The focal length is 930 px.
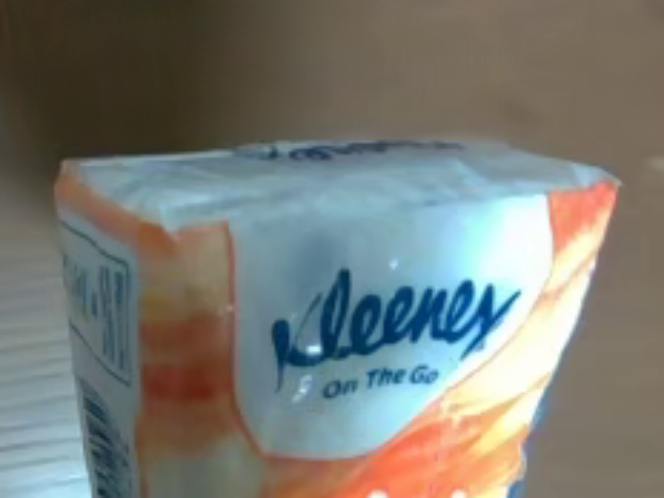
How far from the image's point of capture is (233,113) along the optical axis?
18.1 centimetres

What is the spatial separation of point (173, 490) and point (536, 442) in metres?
0.15

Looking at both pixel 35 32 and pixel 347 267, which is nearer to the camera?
pixel 347 267

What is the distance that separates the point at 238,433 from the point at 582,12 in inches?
5.92

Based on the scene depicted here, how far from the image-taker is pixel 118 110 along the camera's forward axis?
174mm

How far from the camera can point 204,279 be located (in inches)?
2.95

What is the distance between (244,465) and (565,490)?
15.7cm

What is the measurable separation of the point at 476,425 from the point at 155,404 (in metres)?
0.04

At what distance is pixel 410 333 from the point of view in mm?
90

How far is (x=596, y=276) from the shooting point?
0.704 ft

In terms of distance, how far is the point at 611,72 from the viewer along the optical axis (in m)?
0.21

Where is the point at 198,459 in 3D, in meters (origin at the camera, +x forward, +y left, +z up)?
(0.078, 0.012, -0.018)

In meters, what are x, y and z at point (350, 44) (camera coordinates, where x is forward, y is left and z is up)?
(0.187, -0.003, 0.040)

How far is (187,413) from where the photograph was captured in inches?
3.06

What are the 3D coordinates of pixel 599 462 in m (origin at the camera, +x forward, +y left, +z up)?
(0.223, -0.060, -0.049)

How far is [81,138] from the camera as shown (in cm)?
17.2

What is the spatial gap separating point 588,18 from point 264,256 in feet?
0.48

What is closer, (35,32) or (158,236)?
(158,236)

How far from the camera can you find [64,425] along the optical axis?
0.18 m
